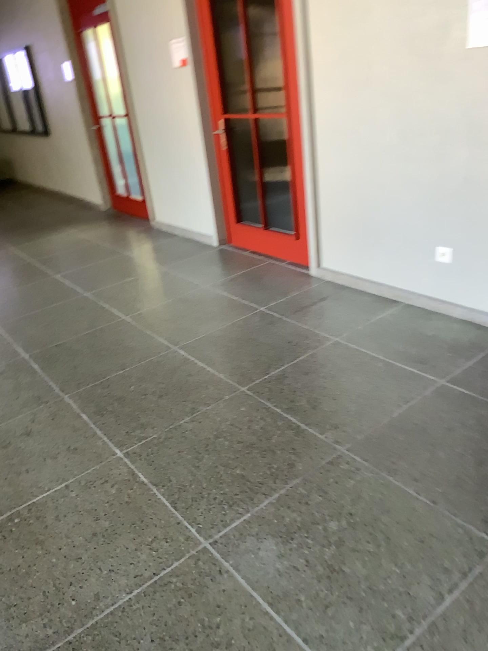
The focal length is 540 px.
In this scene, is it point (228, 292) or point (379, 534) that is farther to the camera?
point (228, 292)

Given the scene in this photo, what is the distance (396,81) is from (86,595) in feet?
9.29

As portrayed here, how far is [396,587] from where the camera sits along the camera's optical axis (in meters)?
1.62

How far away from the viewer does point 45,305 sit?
160 inches

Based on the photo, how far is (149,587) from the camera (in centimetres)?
172

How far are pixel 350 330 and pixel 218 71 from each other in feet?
8.54

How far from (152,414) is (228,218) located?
8.37 feet

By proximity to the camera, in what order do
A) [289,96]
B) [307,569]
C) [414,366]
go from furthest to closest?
[289,96] → [414,366] → [307,569]

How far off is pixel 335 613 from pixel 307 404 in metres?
1.05

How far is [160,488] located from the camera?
2131mm

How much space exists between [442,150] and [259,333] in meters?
1.42

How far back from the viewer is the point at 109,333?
11.4 feet

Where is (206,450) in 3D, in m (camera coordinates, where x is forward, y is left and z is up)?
(2.31, 0.16, -0.57)

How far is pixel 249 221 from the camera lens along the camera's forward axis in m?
4.55

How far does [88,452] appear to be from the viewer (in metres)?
2.39

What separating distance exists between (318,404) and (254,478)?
1.78 ft

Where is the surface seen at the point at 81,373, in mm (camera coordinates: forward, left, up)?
(3041, 914, -314)

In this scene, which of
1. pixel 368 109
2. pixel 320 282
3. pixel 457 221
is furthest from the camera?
pixel 320 282

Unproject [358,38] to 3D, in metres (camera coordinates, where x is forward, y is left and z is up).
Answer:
(3.04, -0.65, 1.58)

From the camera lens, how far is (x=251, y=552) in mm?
1800

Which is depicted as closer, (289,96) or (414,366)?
(414,366)

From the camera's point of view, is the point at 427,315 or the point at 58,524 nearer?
the point at 58,524

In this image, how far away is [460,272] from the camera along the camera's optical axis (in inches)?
120
